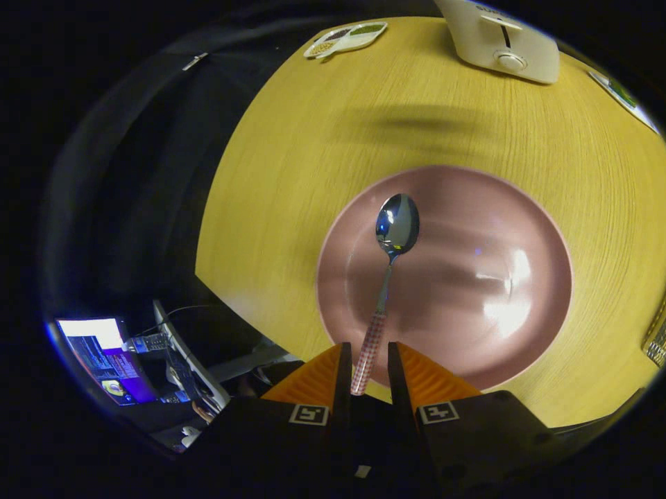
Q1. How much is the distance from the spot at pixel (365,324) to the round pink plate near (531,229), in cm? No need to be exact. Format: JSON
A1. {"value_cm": 17}

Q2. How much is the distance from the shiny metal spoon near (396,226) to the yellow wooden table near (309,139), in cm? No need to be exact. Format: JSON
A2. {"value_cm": 18}

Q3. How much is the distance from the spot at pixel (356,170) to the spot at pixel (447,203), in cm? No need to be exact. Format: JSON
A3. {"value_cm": 10}

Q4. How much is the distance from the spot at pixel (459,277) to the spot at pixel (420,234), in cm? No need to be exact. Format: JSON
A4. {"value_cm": 5}

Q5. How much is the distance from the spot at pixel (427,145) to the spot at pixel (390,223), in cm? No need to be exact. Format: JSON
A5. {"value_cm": 10}

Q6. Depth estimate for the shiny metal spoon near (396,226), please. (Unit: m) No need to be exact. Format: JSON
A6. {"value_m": 0.18}

